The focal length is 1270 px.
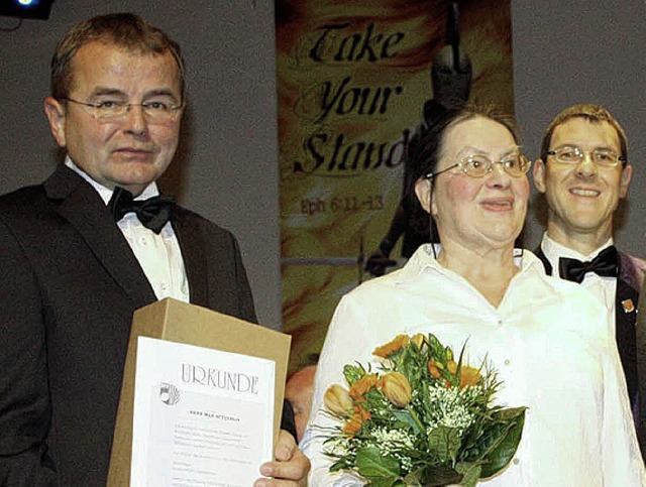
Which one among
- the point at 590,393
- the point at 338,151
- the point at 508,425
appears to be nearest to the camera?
the point at 508,425

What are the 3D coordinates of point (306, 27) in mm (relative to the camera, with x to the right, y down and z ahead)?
(-86, -1119, 6555)

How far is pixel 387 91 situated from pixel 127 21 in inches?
145

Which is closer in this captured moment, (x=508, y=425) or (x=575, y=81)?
(x=508, y=425)

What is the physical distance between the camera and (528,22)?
21.8ft

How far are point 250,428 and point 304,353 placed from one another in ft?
12.5

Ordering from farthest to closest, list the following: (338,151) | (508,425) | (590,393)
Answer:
(338,151) → (590,393) → (508,425)

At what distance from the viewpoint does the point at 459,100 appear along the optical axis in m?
6.45

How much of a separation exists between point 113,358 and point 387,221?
3890mm

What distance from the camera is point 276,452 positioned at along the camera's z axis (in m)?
2.62

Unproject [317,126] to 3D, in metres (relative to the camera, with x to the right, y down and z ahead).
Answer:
(-0.03, -0.60, 6.53)

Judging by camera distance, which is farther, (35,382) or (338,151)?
(338,151)

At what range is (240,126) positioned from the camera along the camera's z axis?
6.53 m

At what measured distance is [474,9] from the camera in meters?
6.57

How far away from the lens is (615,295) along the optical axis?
4098 millimetres

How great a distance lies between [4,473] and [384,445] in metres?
0.75

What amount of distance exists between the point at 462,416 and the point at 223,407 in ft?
1.56

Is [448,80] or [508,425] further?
[448,80]

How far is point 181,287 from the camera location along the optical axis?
2938 mm

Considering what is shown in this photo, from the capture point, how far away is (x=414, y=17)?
21.6 feet

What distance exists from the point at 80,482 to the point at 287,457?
1.42 feet

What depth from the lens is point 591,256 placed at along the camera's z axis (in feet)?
13.7

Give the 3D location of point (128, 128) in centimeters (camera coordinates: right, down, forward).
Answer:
(-44, -26, 288)
